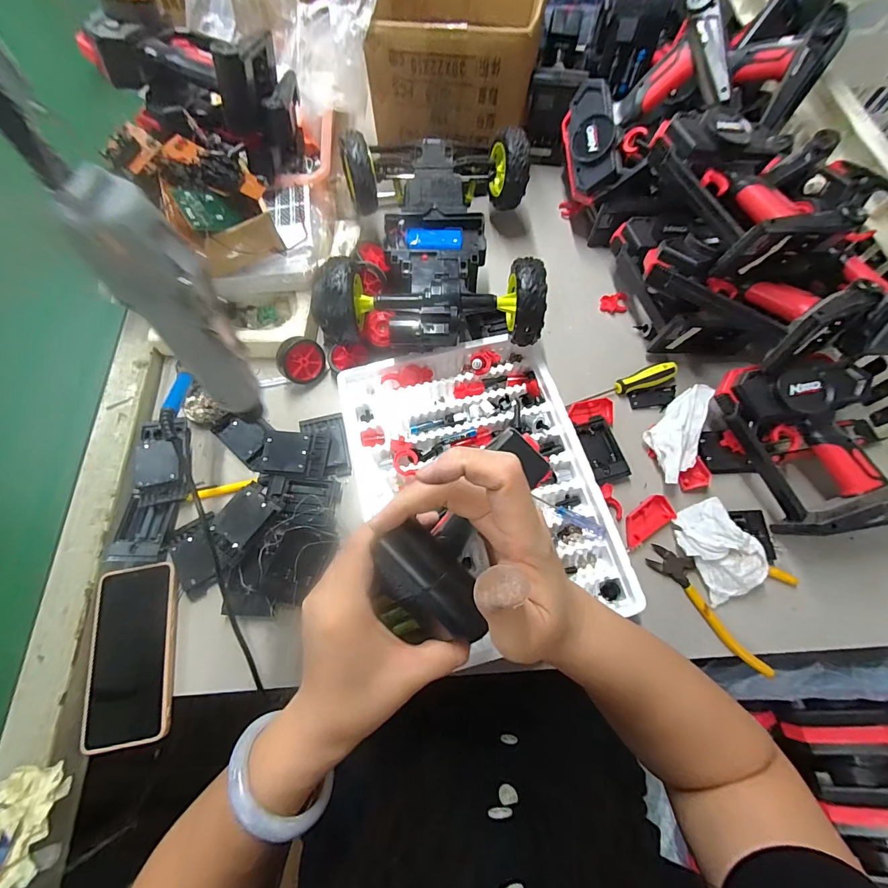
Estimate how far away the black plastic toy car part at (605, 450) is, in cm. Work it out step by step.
Edges: (590, 419), (617, 484)
Real size across the view ≈ 8.5 cm
Size in pixels = √((617 − 590)² + (484 − 419)²) = 70 px
Focal length ≈ 400 px
Distance = focal length × real size / size in pixels = 400 × 8.5 / 70 = 48.6 cm
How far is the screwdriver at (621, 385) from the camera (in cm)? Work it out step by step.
Edges: (576, 401), (677, 367)
Real size across the view ≈ 13.6 cm
Size in pixels = √((677 − 576)² + (401 − 367)²) = 107 px
Distance = focal length × real size / size in pixels = 400 × 13.6 / 107 = 50.8 cm
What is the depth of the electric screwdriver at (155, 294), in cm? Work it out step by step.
Edges: (63, 184), (262, 412)
Real size across the view ≈ 18.1 cm
Size in pixels = √((262 − 63)² + (412 − 184)²) = 303 px
Distance = focal length × real size / size in pixels = 400 × 18.1 / 303 = 23.9 cm
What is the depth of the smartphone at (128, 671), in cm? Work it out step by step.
Edges: (140, 566), (123, 750)
Real size across the view ≈ 18.6 cm
Size in pixels = √((140 − 123)² + (750 − 566)²) = 185 px
Distance = focal length × real size / size in pixels = 400 × 18.6 / 185 = 40.2 cm
